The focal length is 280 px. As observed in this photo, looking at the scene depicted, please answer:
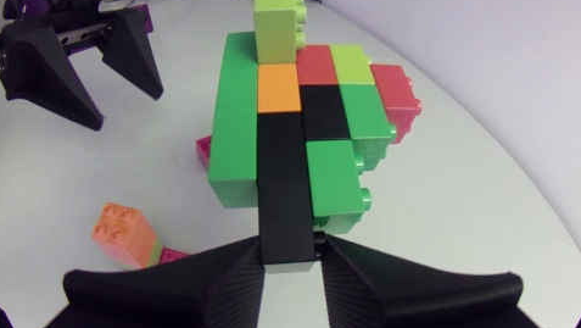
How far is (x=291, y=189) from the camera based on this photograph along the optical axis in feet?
0.370

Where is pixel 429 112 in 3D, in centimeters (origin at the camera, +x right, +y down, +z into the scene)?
(24.9, -9.3, 44.9)

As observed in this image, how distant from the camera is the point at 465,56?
0.469 m

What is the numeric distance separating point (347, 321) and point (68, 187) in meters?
0.312

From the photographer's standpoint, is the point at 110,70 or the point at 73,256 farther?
the point at 110,70

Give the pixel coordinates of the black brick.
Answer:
(285, 170)

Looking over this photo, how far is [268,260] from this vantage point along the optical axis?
0.102m

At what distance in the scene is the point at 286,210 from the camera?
0.359 ft

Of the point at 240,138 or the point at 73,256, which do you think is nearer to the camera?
the point at 240,138

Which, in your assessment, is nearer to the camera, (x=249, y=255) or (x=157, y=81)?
(x=249, y=255)

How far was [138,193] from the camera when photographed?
9.96 inches

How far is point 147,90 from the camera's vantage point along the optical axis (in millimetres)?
192

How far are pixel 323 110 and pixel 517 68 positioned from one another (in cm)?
50.6

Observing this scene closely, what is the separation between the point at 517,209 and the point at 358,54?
1.296 ft

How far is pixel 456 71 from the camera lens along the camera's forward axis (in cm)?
50.3

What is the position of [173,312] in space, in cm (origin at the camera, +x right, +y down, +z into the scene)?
(-2.1, 2.6, 4.0)

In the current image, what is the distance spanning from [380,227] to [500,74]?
424 mm

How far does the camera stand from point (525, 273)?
0.252 m
